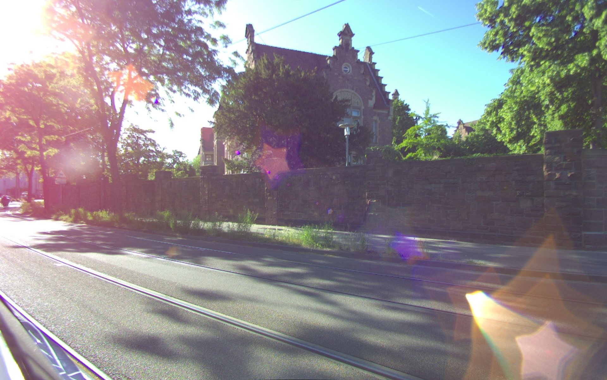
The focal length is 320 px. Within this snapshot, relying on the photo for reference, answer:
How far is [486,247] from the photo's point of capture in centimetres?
791

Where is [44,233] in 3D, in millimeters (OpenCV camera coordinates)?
(-10676, 1809, 13212)

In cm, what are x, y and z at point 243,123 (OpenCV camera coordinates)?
(-333, -383, 1895)

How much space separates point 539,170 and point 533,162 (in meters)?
0.24

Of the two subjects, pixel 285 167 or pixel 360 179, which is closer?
pixel 360 179

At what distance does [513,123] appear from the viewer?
14596 millimetres

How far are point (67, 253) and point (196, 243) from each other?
3.34 meters

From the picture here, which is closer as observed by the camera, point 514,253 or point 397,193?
point 514,253

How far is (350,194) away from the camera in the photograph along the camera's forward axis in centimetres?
1114

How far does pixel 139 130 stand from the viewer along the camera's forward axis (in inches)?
1740

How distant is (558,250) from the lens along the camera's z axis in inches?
291

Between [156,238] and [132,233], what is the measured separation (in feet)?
8.15

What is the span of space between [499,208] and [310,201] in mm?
6225

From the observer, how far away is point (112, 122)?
581 inches

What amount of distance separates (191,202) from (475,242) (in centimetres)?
1382

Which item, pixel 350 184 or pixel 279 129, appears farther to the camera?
pixel 279 129

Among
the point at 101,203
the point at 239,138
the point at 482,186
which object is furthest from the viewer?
the point at 101,203

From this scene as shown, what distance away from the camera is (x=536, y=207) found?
25.9 feet

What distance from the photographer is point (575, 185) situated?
7339 mm

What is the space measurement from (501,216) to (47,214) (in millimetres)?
27494

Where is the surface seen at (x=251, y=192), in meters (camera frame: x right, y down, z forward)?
(-2.12, 0.13, 14.22)

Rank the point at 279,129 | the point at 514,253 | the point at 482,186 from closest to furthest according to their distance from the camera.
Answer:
the point at 514,253 → the point at 482,186 → the point at 279,129

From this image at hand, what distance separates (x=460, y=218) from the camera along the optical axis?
8.92 metres
